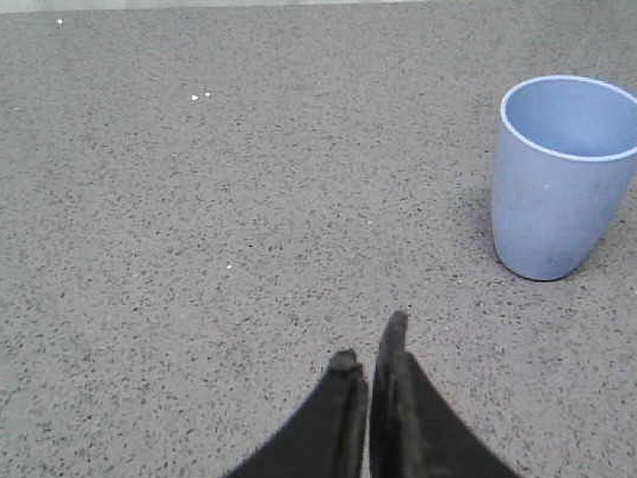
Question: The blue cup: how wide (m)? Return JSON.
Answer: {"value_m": 0.073}

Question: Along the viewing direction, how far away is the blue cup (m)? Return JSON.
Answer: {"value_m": 0.352}

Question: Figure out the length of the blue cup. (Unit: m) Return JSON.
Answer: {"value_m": 0.118}

